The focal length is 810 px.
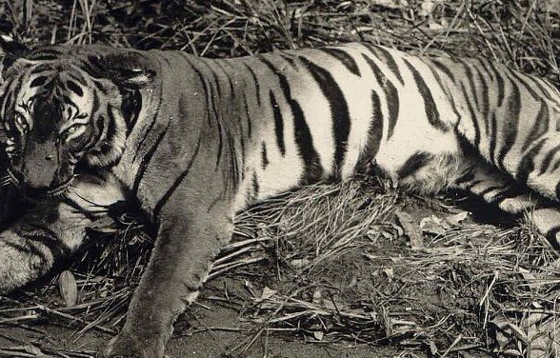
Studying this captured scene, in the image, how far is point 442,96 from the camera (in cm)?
303

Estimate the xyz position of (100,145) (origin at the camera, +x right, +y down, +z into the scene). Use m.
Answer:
(-0.60, -0.11, 2.77)

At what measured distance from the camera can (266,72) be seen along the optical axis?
9.94 ft

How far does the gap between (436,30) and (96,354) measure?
171 cm

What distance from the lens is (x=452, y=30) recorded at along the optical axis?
3.08 meters

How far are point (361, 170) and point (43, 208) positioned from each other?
3.67 ft

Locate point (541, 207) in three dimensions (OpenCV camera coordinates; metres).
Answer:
(0.95, 0.10, 2.87)

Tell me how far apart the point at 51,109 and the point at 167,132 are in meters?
0.38

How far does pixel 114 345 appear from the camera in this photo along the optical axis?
248cm

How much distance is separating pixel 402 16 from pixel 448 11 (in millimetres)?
177

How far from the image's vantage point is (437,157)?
2980 mm

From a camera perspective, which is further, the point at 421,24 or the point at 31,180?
the point at 421,24

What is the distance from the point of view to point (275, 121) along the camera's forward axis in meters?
2.99

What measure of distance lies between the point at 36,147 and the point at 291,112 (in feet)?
2.98

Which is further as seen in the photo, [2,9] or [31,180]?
[2,9]

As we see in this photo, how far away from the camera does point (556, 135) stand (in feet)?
9.60

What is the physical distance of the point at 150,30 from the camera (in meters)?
3.10

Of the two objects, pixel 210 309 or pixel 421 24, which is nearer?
pixel 210 309

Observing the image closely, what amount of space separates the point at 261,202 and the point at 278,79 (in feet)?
1.59

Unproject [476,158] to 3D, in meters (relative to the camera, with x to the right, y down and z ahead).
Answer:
(0.73, -0.08, 2.97)

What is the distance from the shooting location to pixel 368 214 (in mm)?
2804
